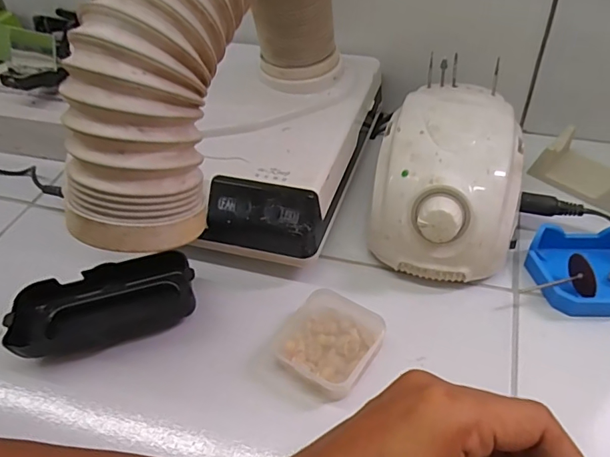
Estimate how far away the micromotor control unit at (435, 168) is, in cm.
34.9
